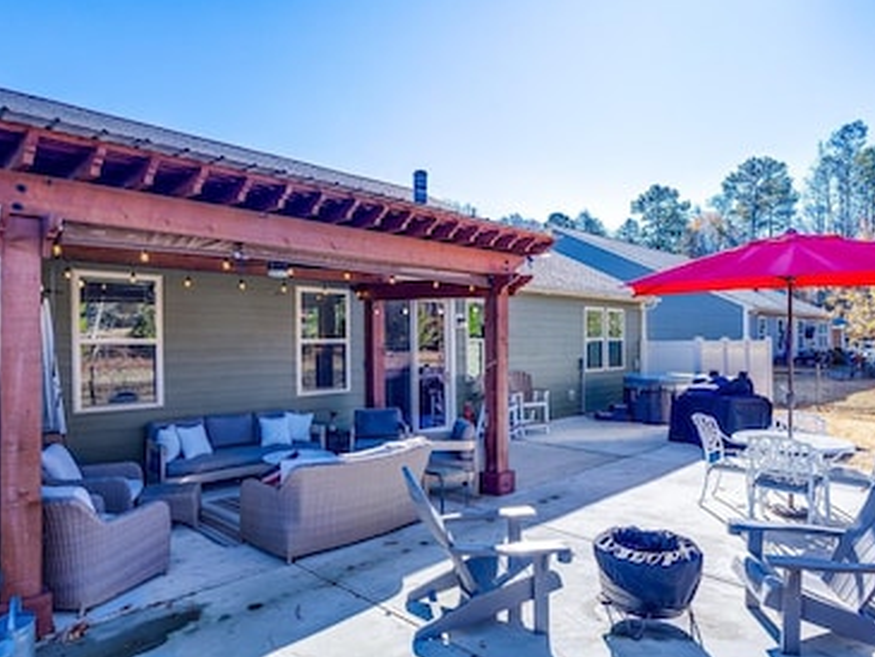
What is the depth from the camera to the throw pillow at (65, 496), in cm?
416.0
